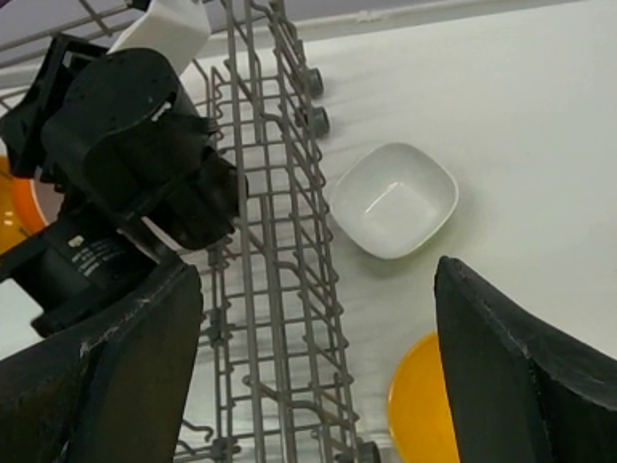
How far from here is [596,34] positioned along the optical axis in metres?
0.610

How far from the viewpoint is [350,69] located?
26.73 inches

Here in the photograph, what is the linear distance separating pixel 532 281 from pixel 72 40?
1.289 feet

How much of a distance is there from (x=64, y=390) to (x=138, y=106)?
23.2cm

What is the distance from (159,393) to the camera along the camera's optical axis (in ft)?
0.381

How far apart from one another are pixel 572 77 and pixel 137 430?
596mm

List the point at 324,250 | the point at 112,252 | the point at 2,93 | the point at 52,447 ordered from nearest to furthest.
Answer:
the point at 52,447 < the point at 112,252 < the point at 324,250 < the point at 2,93

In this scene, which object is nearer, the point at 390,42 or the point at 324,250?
the point at 324,250

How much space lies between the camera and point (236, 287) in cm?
57.9

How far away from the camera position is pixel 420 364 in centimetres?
49.8

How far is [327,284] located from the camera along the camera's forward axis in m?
0.562

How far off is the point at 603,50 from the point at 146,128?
1.620 feet

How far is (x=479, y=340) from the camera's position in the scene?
0.337ft

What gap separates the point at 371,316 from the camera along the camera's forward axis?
1.817 ft

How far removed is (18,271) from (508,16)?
0.540 metres

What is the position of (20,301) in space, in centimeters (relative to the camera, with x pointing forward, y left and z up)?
(32.5, 14.4, -3.5)

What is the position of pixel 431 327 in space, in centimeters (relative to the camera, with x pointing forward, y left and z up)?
(53.4, -10.4, -8.0)

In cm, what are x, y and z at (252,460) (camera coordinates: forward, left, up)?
(51.2, 4.4, -18.0)

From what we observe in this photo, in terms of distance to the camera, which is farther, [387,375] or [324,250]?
[324,250]

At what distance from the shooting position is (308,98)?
0.625 metres

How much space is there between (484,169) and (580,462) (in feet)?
1.789

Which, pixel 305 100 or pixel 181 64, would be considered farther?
pixel 305 100

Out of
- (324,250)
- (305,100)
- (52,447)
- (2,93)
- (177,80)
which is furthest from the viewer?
(2,93)
